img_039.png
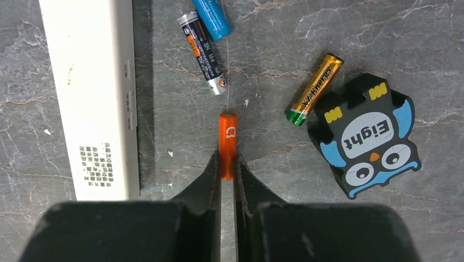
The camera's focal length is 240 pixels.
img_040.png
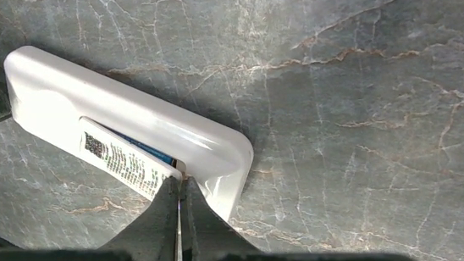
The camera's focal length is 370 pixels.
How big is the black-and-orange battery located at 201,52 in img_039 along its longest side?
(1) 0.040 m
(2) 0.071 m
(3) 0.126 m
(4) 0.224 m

(1)

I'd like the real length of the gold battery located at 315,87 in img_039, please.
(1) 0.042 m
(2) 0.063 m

(1)

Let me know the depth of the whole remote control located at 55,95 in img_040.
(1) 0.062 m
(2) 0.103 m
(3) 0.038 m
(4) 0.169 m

(4)

